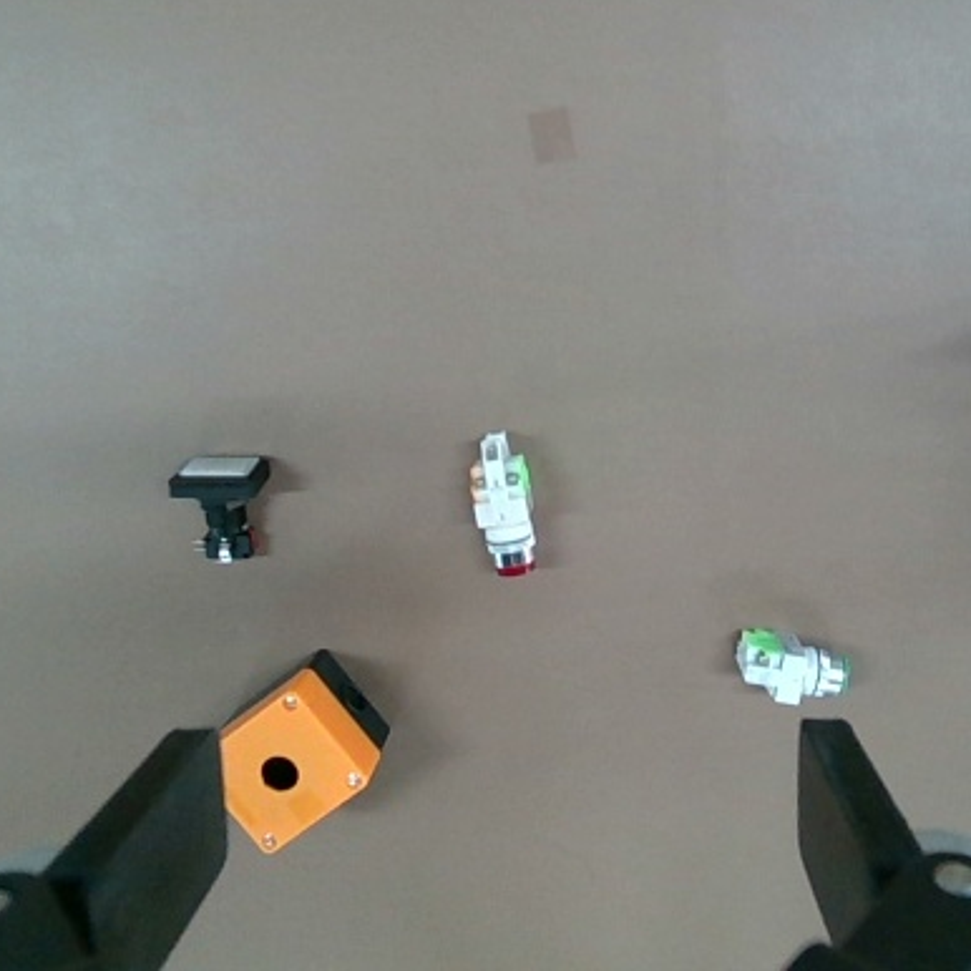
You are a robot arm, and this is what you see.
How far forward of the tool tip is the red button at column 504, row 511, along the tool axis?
15.5in
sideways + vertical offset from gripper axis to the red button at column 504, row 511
1.3in to the left; 1.9in down
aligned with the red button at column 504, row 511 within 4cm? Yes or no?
no
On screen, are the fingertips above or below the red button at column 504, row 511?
below
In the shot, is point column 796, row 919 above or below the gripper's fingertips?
below
